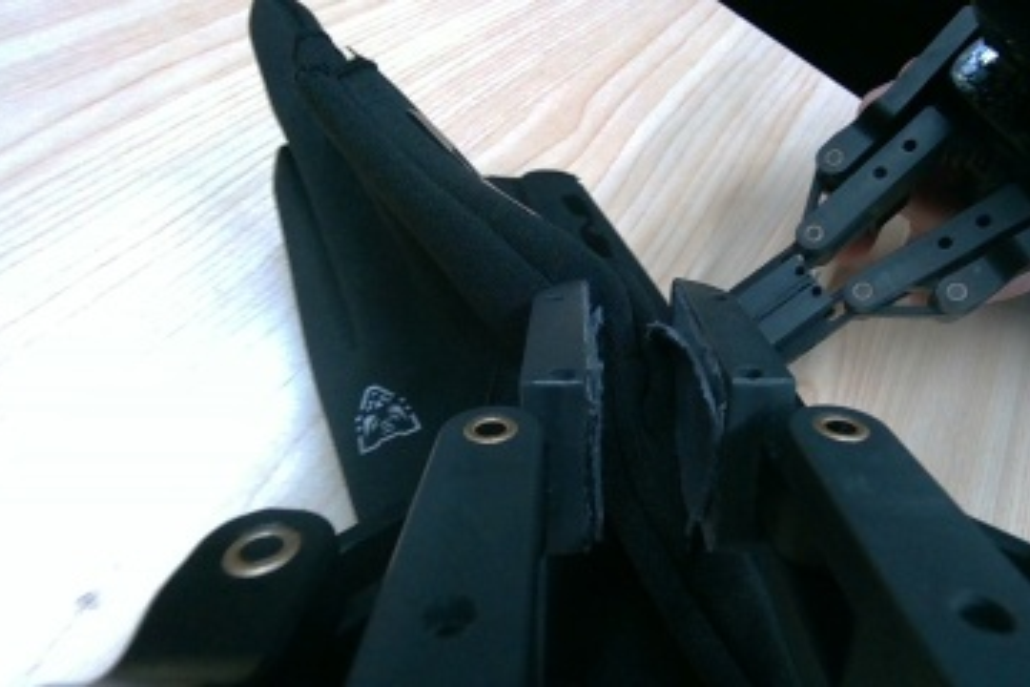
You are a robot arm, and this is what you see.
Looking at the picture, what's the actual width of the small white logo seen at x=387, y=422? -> around 0.013 meters
